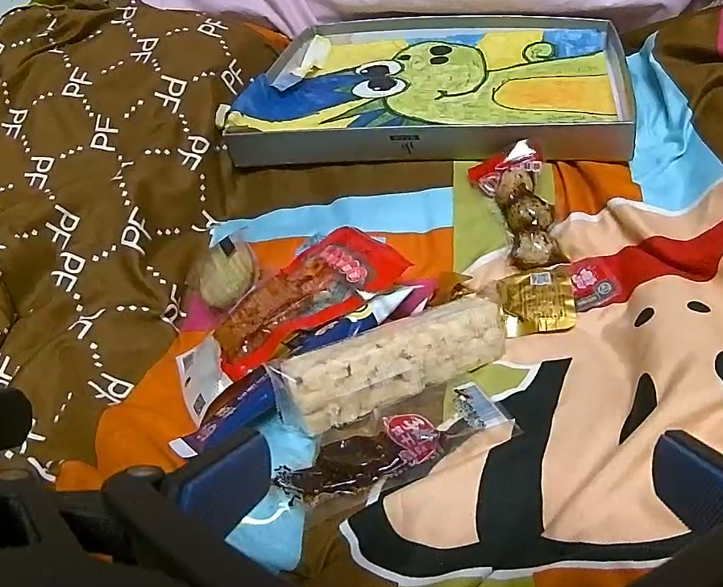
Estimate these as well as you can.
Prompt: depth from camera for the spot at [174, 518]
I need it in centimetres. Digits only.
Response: 7.8

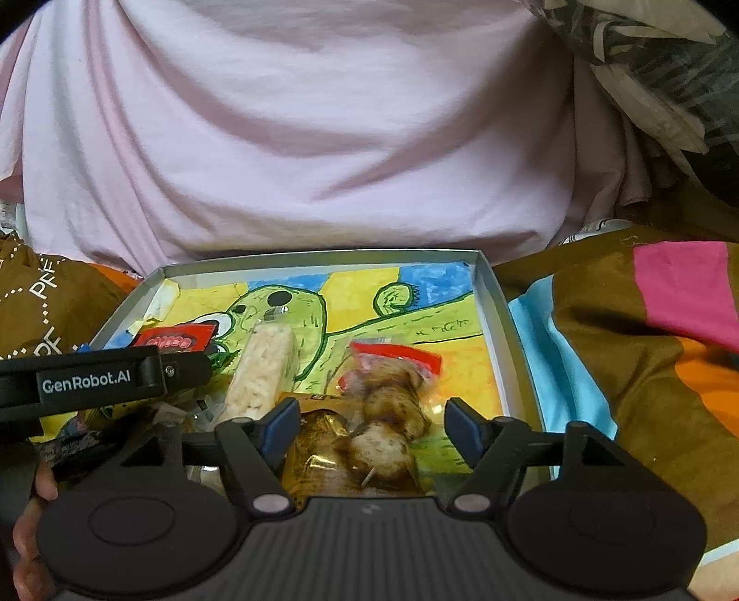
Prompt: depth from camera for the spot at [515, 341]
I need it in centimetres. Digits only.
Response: 19.7

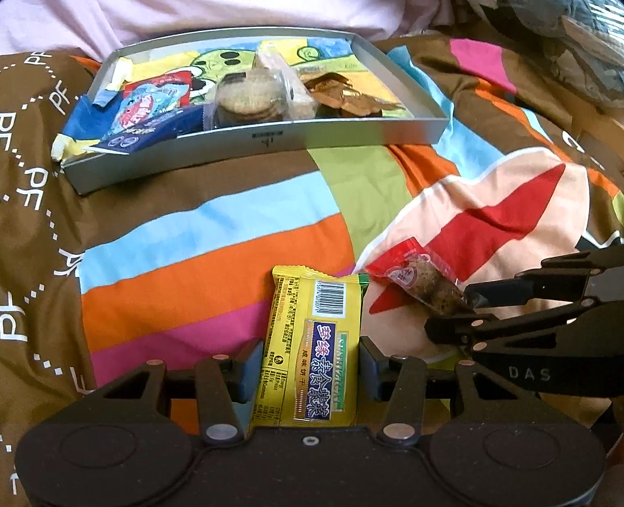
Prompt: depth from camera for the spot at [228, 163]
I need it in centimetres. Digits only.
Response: 21.9

